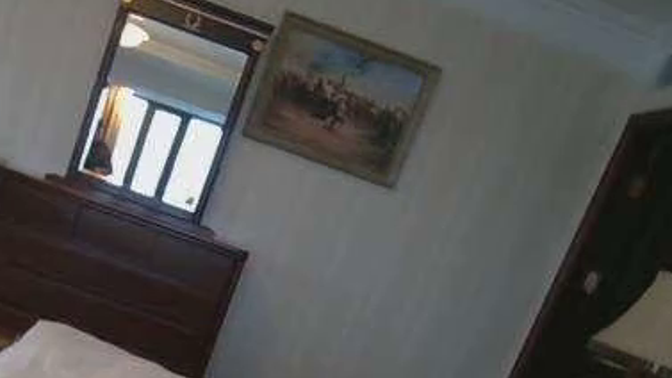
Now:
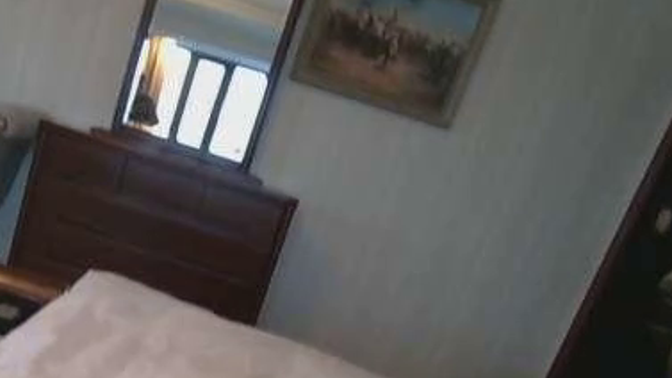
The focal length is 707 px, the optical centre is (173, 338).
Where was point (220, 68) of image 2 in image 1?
[175, 119]
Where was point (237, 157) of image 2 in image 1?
[190, 208]
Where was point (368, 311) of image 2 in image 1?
[314, 362]
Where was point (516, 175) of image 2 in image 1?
[455, 236]
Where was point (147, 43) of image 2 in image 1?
[105, 93]
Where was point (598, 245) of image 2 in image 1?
[531, 304]
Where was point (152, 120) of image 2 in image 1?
[107, 168]
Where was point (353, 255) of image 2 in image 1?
[301, 307]
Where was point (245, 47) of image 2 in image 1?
[200, 100]
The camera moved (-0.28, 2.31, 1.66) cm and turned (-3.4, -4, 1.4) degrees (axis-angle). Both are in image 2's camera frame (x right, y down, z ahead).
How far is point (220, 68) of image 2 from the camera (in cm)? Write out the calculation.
Match in image 1: (175, 119)
Lens distortion: small
Without the rotation = (175, 119) rotated by (3.4, 4, -1.4) degrees = (219, 71)
Shift in y = 71 - 68 = 3 px, too small to triangulate
Estimated depth ≈ 325.3 cm
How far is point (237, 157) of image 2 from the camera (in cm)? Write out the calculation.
Match in image 1: (190, 208)
Lens distortion: small
Without the rotation = (190, 208) rotated by (3.4, 4, -1.4) degrees = (236, 162)
Shift in y = 162 - 157 = 5 px, too small to triangulate
Estimated depth ≈ 334.3 cm
